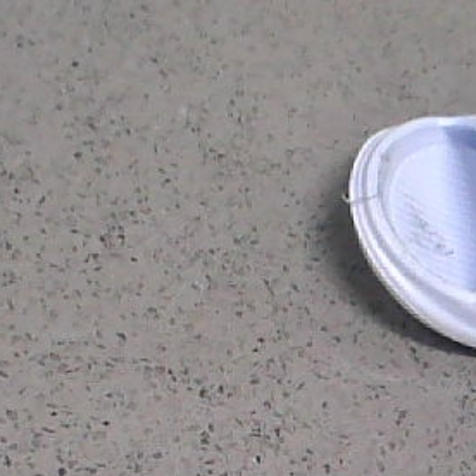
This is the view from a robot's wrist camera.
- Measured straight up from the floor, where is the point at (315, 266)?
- roughly 0.000 meters
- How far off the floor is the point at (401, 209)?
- roughly 0.024 meters
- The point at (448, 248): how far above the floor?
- roughly 0.024 meters
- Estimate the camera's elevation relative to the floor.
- roughly 0.213 meters
